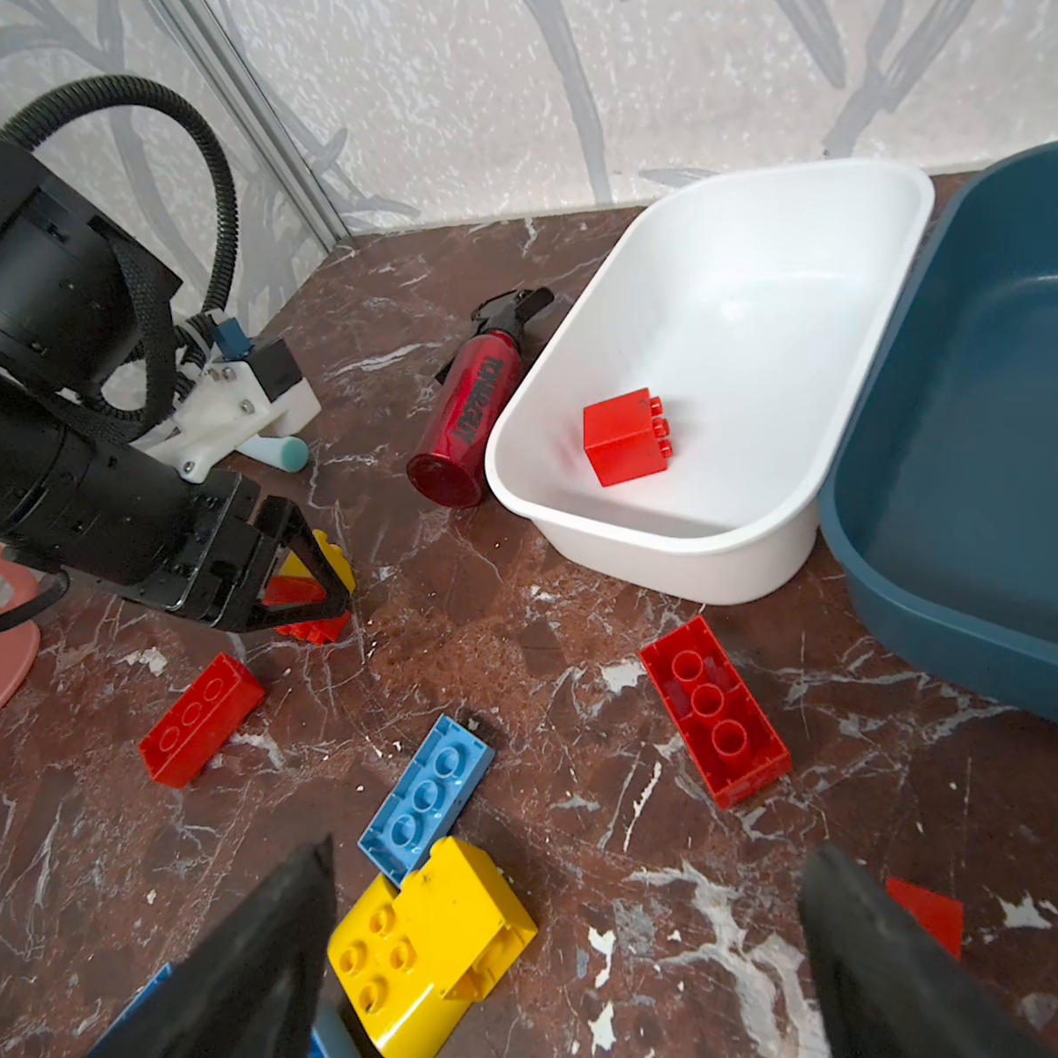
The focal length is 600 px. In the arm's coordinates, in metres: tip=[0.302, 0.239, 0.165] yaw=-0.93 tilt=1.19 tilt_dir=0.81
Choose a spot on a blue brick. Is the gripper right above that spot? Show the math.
Blue brick: at (413, 821)
Where the gripper would land: (716, 970)
Error right in the image ≈ -0.123 m
Error up in the image ≈ 0.054 m
Image right, in the arm's axes = (cos(yaw), sin(yaw)) = (cos(-0.93), sin(-0.93)) = (0.598, -0.802)
Image up, in the arm's axes = (-sin(yaw), cos(yaw)) = (0.802, 0.598)
Move = error right × image right + error up × image up = -0.123 × (0.598, -0.802) + 0.054 × (0.802, 0.598) = (-0.030, 0.131) m
New position = tip + move = (0.302, 0.239) + (-0.030, 0.131) = (0.272, 0.370) m
Length of the move = √((-0.030)² + 0.131²) = 0.134 m
Lined up (within 0.02 m)? 0.134 ≥ 0.02, so no
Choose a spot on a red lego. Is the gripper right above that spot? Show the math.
Red lego: at (736, 747)
Where the gripper would land: (716, 970)
Error right in the image ≈ 0.021 m
Error up in the image ≈ 0.064 m
Image right, in the arm's axes = (cos(yaw), sin(yaw)) = (cos(-0.93), sin(-0.93)) = (0.598, -0.802)
Image up, in the arm's axes = (-sin(yaw), cos(yaw)) = (0.802, 0.598)
Move = error right × image right + error up × image up = 0.021 × (0.598, -0.802) + 0.064 × (0.802, 0.598) = (0.064, 0.021) m
New position = tip + move = (0.302, 0.239) + (0.064, 0.021) = (0.366, 0.260) m
Length of the move = √(0.064² + 0.021²) = 0.067 m
Lined up (within 0.02 m)? 0.067 ≥ 0.02, so no
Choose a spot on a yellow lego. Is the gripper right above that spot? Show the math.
Yellow lego: at (407, 1011)
Where the gripper would land: (716, 970)
Error right in the image ≈ -0.111 m
Error up in the image ≈ -0.010 m
Image right, in the arm's axes = (cos(yaw), sin(yaw)) = (cos(-0.93), sin(-0.93)) = (0.598, -0.802)
Image up, in the arm's axes = (-sin(yaw), cos(yaw)) = (0.802, 0.598)
Move = error right × image right + error up × image up = -0.111 × (0.598, -0.802) + (-0.010) × (0.802, 0.598) = (-0.074, 0.083) m
New position = tip + move = (0.302, 0.239) + (-0.074, 0.083) = (0.228, 0.322) m
Length of the move = √((-0.074)² + 0.083²) = 0.111 m
Lined up (within 0.02 m)? 0.111 ≥ 0.02, so no
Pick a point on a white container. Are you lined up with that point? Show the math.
White container: at (731, 310)
Where the gripper would land: (716, 970)
Error right in the image ≈ 0.067 m
Error up in the image ≈ 0.324 m
Image right, in the arm's axes = (cos(yaw), sin(yaw)) = (cos(-0.93), sin(-0.93)) = (0.598, -0.802)
Image up, in the arm's axes = (-sin(yaw), cos(yaw)) = (0.802, 0.598)
Move = error right × image right + error up × image up = 0.067 × (0.598, -0.802) + 0.324 × (0.802, 0.598) = (0.300, 0.140) m
New position = tip + move = (0.302, 0.239) + (0.300, 0.140) = (0.602, 0.379) m
Length of the move = √(0.300² + 0.140²) = 0.331 m
Lined up (within 0.02 m)? 0.331 ≥ 0.02, so no
